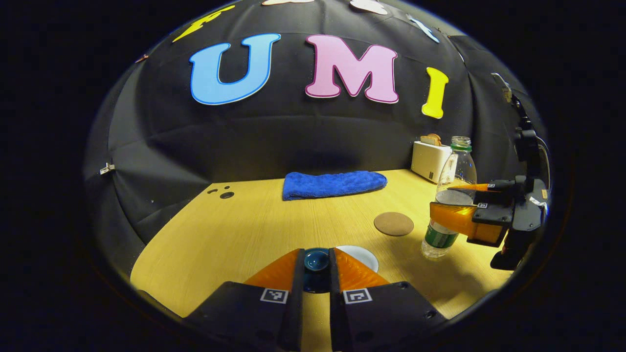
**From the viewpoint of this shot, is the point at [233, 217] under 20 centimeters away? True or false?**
false

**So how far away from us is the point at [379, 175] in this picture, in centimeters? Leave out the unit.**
49.7

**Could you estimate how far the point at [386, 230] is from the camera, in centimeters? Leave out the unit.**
29.0

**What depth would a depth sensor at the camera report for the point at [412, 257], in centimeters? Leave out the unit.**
19.9

